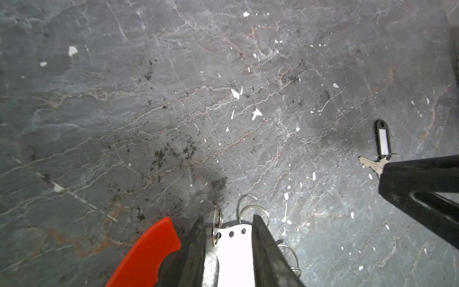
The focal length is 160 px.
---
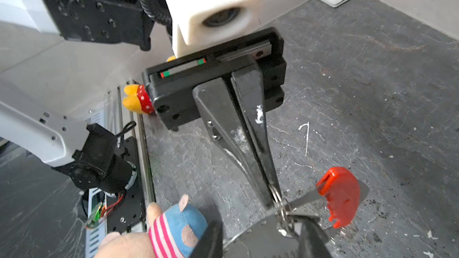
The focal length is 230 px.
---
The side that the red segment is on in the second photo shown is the right.
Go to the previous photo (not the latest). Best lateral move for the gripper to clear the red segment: right.
